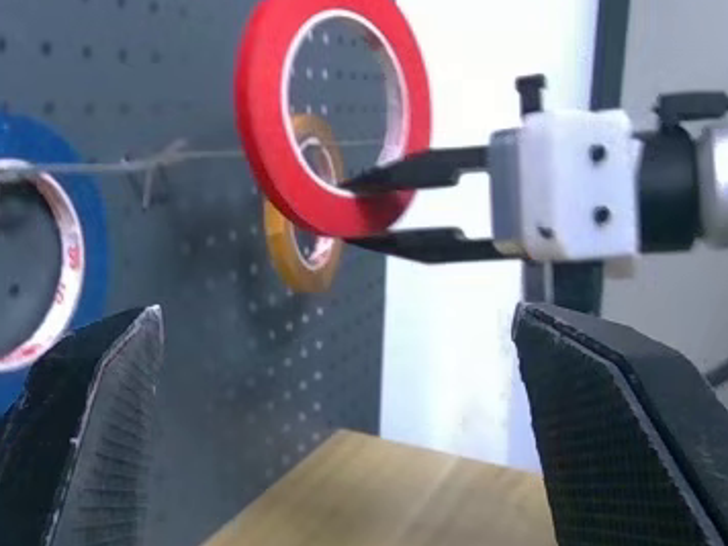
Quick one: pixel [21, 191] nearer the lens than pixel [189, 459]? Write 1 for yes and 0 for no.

1

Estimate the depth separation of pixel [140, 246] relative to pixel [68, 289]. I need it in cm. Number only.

6

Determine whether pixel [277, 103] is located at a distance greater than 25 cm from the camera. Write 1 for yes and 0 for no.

1

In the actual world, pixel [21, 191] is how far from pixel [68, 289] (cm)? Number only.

5

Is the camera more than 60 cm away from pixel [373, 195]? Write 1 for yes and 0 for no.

0

